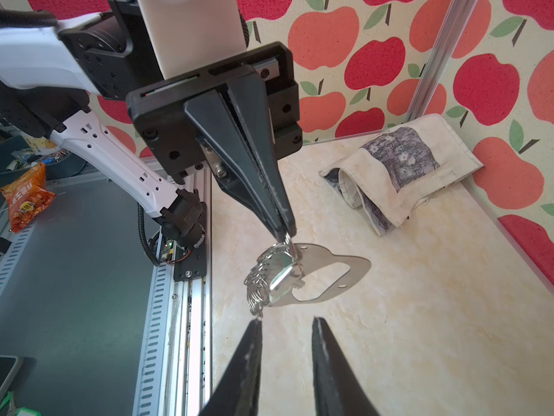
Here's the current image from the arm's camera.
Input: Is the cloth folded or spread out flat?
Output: Folded
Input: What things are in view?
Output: A robot arm with a dark gripper, a shiny metal item, a folded cloth, an orange snack bag and apple-patterned wall covering are in view.
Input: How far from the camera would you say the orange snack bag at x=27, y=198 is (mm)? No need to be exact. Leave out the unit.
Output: 632
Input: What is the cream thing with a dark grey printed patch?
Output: A folded cloth or fabric bag
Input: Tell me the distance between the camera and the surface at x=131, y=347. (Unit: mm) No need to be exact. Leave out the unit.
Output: 475
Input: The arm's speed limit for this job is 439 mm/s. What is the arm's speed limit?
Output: The arm's speed limit is 439 mm/s.
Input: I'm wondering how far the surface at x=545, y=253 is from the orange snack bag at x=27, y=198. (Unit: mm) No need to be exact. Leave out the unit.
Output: 1267
